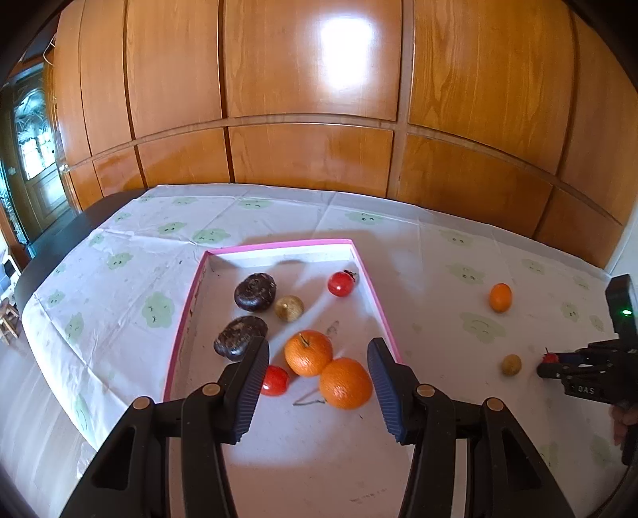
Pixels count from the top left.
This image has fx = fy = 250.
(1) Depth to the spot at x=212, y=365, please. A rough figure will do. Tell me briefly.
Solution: Close to 20 cm.
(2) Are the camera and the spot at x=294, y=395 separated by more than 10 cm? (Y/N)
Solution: Y
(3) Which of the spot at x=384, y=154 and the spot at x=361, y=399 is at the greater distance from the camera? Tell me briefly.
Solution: The spot at x=384, y=154 is the farther one.
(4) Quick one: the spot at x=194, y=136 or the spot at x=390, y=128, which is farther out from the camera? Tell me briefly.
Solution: The spot at x=194, y=136 is farther.
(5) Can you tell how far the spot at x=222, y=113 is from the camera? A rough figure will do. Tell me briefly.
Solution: Roughly 44 cm from the viewpoint.
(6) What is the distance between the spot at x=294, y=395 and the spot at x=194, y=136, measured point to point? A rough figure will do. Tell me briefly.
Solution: I get 62 cm.
